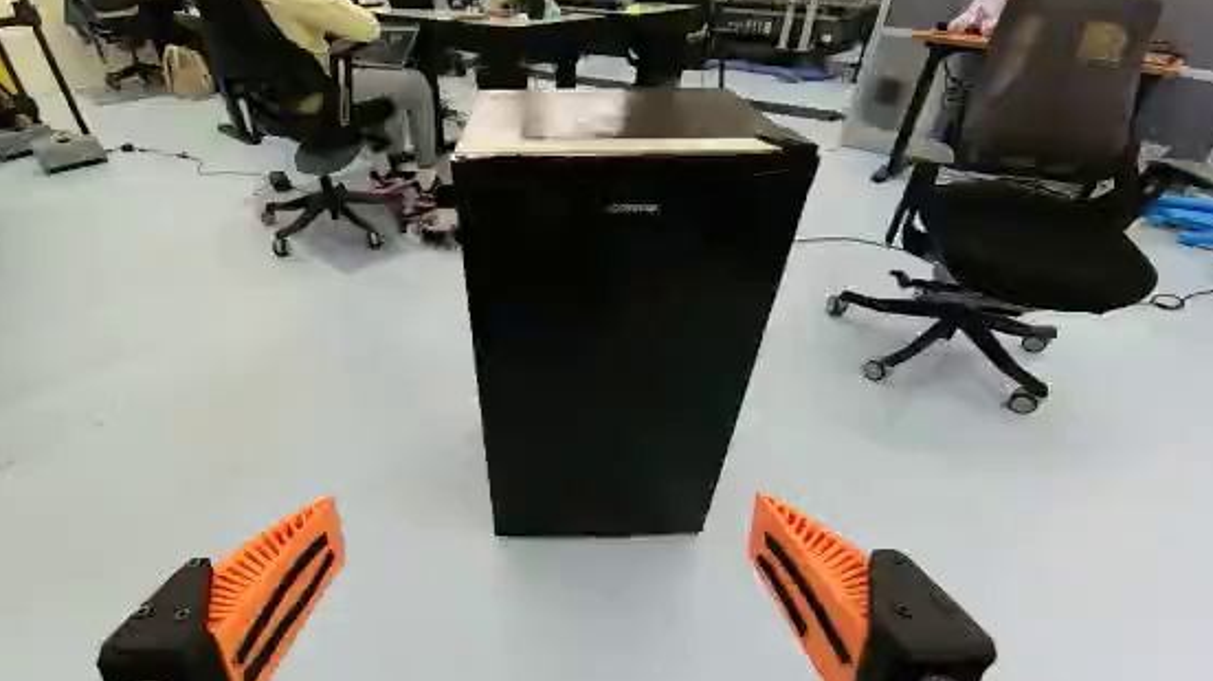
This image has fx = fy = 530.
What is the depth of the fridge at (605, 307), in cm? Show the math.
True size ≈ 45.9 cm
Opposite edges: (469, 307), (772, 307)
Size in the image = 772 - 469 = 303 px
Distance from the camera = focal length * true size / size in the image = 530 * 45.9 / 303 = 80.3 cm
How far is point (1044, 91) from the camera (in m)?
1.329
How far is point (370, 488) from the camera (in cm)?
127.6
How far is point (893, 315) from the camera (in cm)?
186.1
